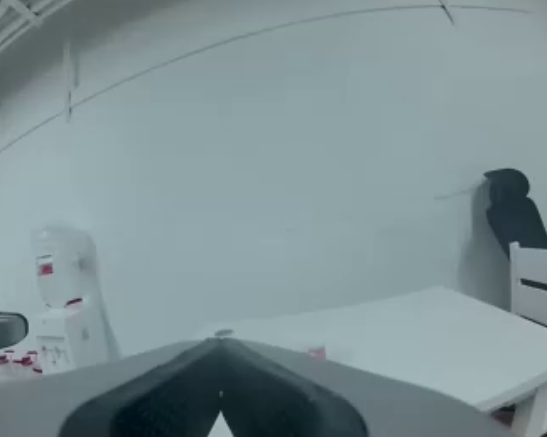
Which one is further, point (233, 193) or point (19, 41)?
point (19, 41)

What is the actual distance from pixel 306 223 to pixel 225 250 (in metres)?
0.397

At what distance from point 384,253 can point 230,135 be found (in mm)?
914

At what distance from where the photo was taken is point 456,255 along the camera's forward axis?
112.2 centimetres

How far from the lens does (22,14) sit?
851 mm

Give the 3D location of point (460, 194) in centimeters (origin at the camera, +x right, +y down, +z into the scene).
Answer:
(90.9, -10.7, 113.4)

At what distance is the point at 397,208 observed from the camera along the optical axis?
3.769ft

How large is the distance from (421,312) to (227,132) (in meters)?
1.093

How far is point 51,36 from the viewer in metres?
1.333

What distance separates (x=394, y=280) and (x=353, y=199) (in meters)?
0.414

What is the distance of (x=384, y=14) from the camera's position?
3.927 ft

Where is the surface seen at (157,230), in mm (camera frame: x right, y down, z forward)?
(-584, 63, 1206)

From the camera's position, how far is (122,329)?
119.2cm

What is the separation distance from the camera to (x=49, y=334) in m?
0.912

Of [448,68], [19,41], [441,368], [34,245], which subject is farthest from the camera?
[19,41]

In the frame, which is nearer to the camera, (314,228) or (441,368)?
(441,368)

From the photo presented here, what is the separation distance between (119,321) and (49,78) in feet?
6.047

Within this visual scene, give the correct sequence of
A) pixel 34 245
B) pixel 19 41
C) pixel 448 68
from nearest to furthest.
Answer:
pixel 34 245 < pixel 448 68 < pixel 19 41

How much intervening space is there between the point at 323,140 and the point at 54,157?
65.26 inches

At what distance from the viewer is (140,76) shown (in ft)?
4.129

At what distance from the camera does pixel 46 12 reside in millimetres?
958

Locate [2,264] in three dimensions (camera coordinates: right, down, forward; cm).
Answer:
(-201.7, 37.2, 126.8)

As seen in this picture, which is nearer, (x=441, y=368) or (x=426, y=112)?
(x=441, y=368)
